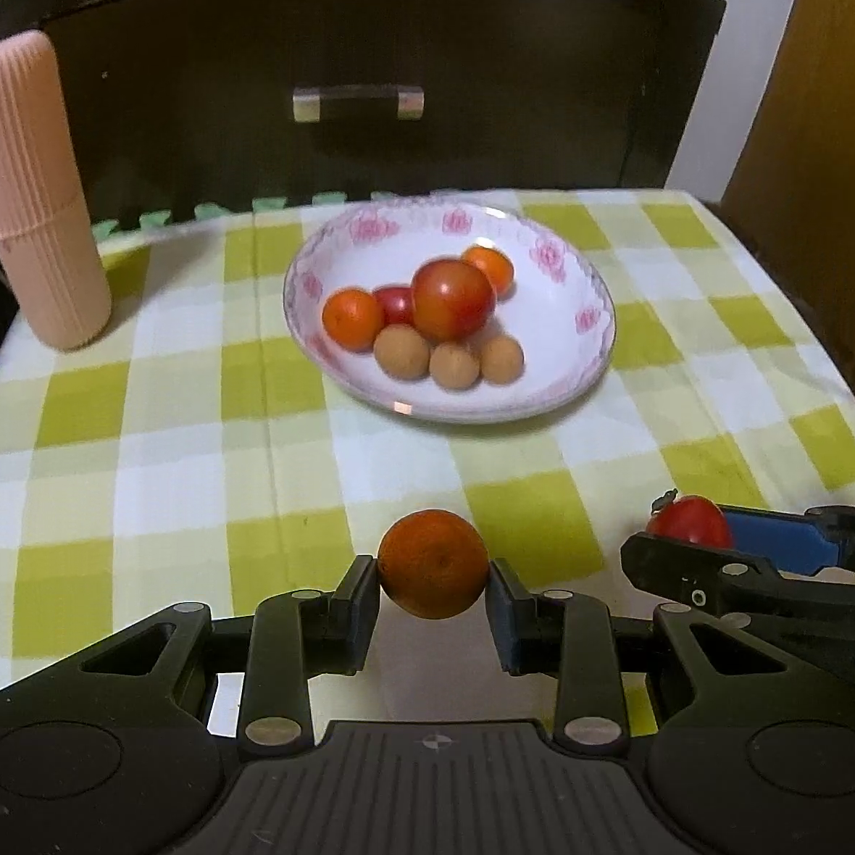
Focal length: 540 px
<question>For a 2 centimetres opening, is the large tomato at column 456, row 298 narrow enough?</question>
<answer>no</answer>
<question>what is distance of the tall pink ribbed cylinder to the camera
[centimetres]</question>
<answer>approximately 17.0 centimetres</answer>
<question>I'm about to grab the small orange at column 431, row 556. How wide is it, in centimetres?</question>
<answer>approximately 3.0 centimetres</answer>
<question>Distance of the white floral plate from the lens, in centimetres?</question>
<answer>approximately 31.1 centimetres</answer>
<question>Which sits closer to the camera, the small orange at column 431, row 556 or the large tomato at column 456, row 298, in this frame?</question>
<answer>the small orange</answer>
